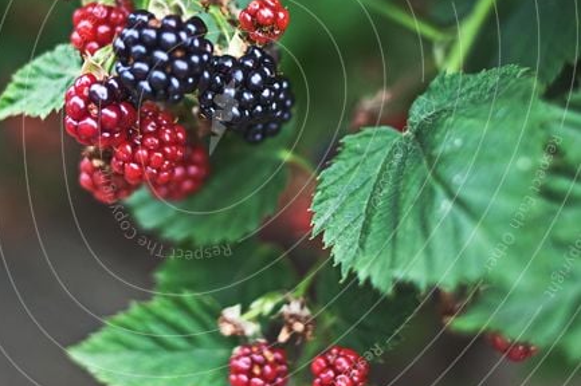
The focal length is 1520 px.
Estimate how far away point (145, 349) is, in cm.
37.2
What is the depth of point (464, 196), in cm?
29.5
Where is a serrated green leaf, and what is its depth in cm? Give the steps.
Position in the image: (434, 182)
Edge pixels: (340, 268), (533, 94)
Size in pixels = √((533 − 340)² + (268 − 94)²) = 260 px
Actual size ≈ 5.1 cm
Depth = focal length × actual size / size in pixels = 1520 × 5.1 / 260 = 29.8 cm
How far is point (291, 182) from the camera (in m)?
0.393
